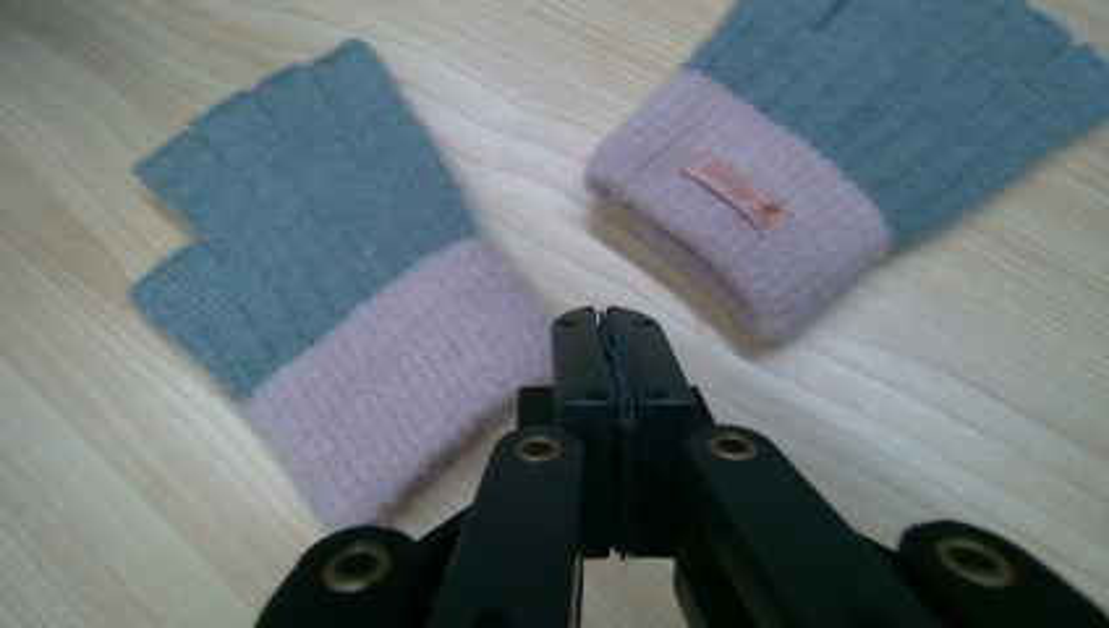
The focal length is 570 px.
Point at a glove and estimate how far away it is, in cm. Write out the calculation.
Pixel: (351, 315)
Edges: (211, 373), (457, 196)
Span in pixels = √((457 - 211)² + (373 - 196)²) = 303 px
Physical span ≈ 9.1 cm
Distance from the camera = focal length · physical span / span in pixels = 570 · 9.1 / 303 = 17.1 cm
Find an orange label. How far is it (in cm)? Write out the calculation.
Pixel: (710, 171)
Edges: (697, 161), (781, 224)
Span in pixels = √((781 - 697)² + (224 - 161)²) = 105 px
Physical span ≈ 3.1 cm
Distance from the camera = focal length · physical span / span in pixels = 570 · 3.1 / 105 = 16.8 cm
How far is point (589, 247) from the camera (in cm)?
18.3
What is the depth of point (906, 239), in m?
0.169
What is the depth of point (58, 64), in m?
0.229
